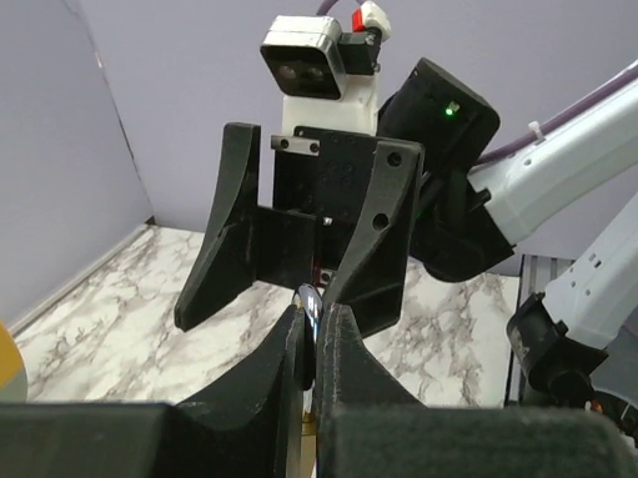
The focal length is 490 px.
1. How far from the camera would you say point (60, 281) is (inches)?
It's about 34.0 inches away.
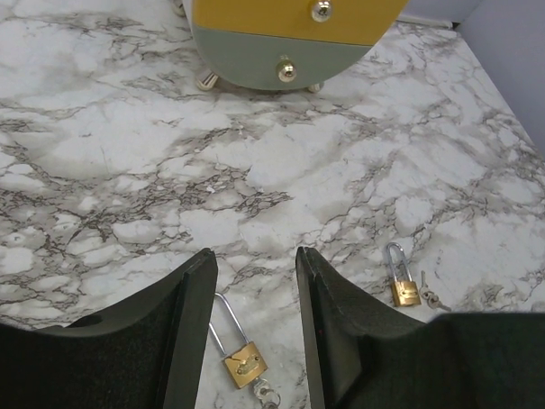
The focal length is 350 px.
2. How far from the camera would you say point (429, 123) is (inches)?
It's about 22.0 inches away.
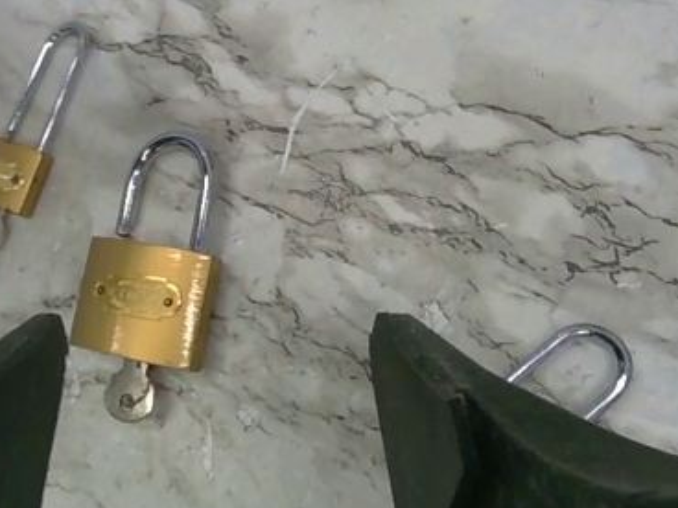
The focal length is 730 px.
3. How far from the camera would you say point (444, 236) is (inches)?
It's about 9.3 inches away.
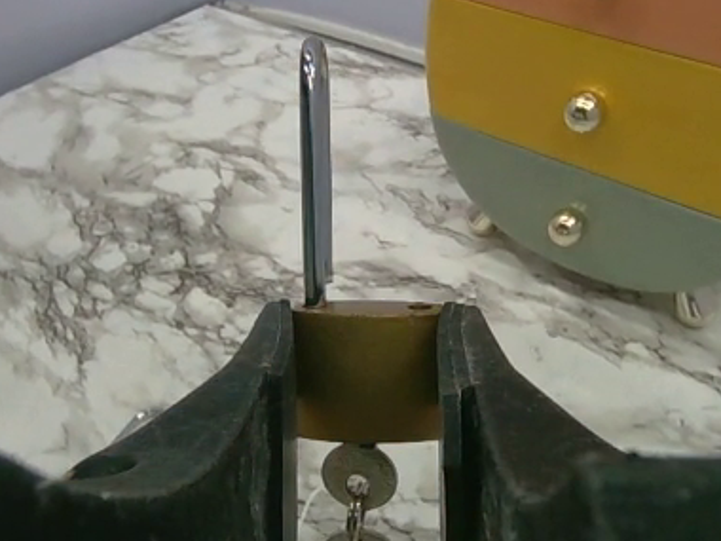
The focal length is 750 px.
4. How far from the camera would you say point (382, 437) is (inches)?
It's about 5.8 inches away.
